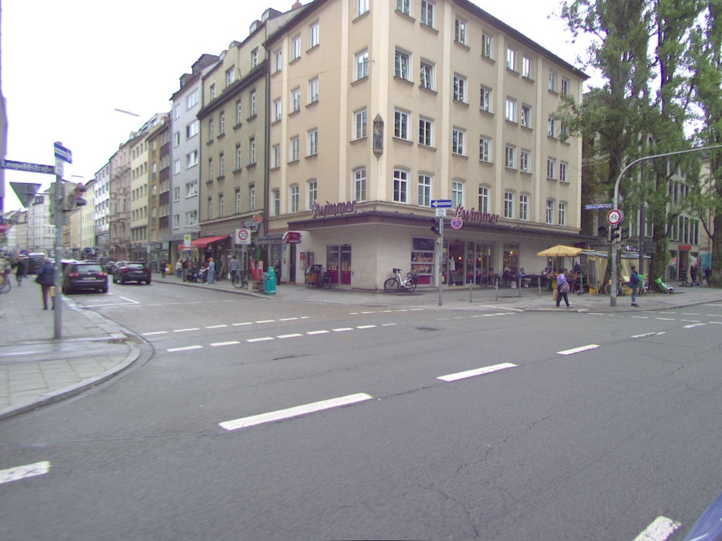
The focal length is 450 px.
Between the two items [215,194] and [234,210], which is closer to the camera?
[234,210]

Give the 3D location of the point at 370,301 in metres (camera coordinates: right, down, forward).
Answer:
(0.36, 1.15, 17.13)

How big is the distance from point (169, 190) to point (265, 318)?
139 ft

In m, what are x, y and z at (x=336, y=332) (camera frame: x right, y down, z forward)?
(-0.53, 1.32, 9.90)

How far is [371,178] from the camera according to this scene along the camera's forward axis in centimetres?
2197

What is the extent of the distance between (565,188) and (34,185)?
106 feet

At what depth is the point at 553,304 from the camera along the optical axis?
17.4 m

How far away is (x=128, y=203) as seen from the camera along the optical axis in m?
66.9

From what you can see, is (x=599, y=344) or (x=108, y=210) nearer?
(x=599, y=344)

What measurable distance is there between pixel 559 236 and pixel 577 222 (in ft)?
18.0

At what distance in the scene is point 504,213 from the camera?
2808 cm

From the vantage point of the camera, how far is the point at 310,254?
2601 cm

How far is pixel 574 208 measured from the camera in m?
33.6

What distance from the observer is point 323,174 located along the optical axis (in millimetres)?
25540

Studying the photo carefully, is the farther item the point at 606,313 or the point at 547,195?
the point at 547,195

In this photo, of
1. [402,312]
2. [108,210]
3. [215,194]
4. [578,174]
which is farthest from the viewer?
[108,210]

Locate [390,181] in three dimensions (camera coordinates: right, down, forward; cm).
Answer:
(147, -423, 2214)

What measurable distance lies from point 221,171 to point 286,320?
2991 cm

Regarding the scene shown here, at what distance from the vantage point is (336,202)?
22169mm

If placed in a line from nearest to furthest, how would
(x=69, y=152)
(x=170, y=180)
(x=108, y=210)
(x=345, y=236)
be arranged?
(x=69, y=152)
(x=345, y=236)
(x=170, y=180)
(x=108, y=210)

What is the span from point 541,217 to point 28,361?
98.5 ft

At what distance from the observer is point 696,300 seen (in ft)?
65.5

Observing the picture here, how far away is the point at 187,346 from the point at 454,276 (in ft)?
64.7
